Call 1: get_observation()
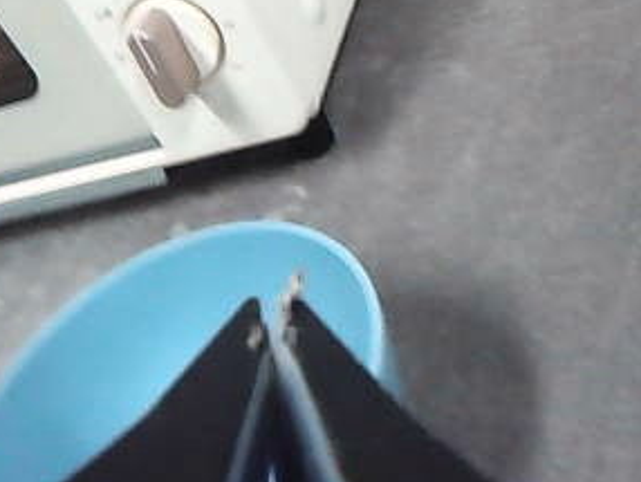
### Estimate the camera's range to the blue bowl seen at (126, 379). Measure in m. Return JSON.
{"result_m": 0.307}

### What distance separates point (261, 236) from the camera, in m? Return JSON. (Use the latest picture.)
{"result_m": 0.284}

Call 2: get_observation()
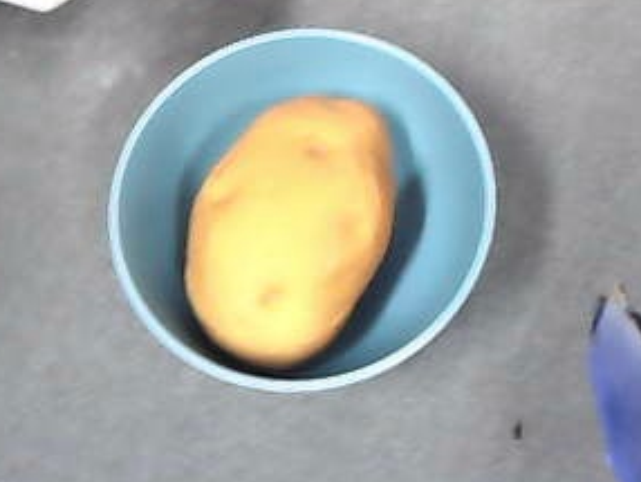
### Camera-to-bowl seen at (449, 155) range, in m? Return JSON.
{"result_m": 0.336}

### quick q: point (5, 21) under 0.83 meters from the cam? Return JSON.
{"result": true}

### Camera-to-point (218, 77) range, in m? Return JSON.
{"result_m": 0.342}

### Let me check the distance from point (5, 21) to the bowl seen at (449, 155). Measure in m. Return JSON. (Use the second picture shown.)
{"result_m": 0.204}

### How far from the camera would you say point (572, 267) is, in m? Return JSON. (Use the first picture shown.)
{"result_m": 0.304}

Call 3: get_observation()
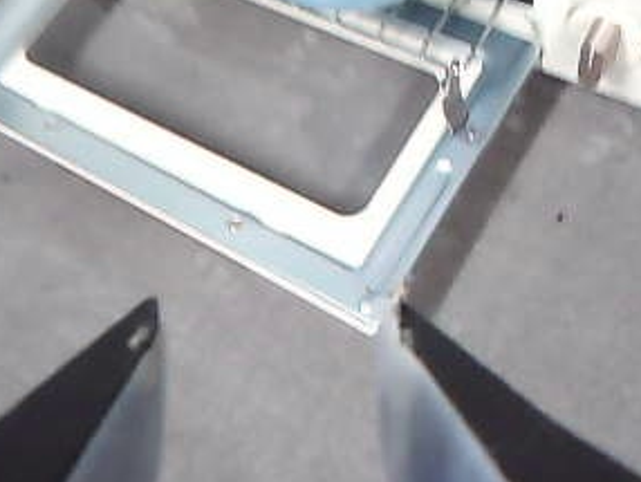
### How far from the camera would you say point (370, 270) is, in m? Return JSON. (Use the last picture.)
{"result_m": 0.489}

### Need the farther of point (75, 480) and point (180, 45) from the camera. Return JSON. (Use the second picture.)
{"result": "point (180, 45)"}

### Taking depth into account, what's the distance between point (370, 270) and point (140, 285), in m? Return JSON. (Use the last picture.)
{"result_m": 0.123}

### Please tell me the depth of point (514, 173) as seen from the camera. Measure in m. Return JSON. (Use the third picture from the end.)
{"result_m": 0.345}

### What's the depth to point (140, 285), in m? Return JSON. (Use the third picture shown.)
{"result_m": 0.525}

